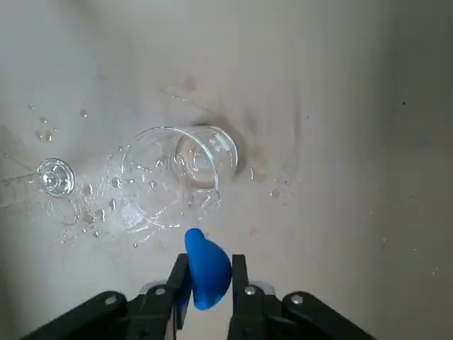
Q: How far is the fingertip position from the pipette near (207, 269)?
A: 2.0 cm
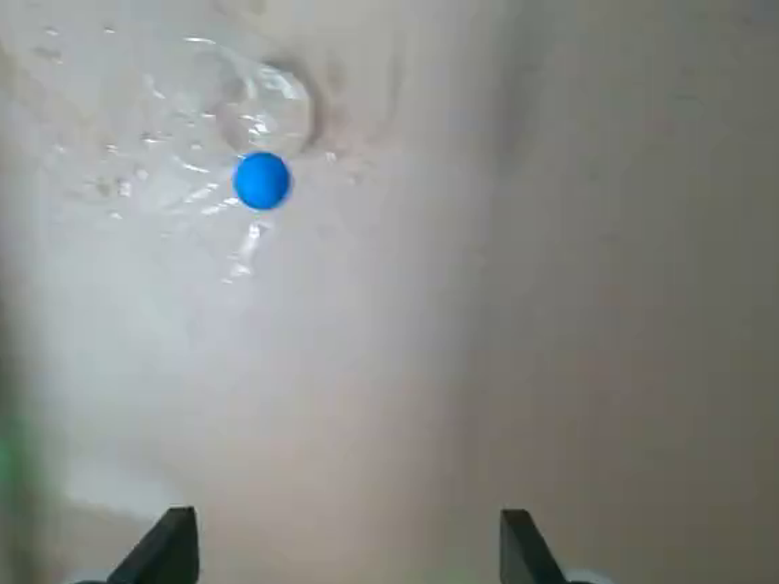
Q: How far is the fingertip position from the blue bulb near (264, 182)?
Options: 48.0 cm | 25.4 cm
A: 25.4 cm
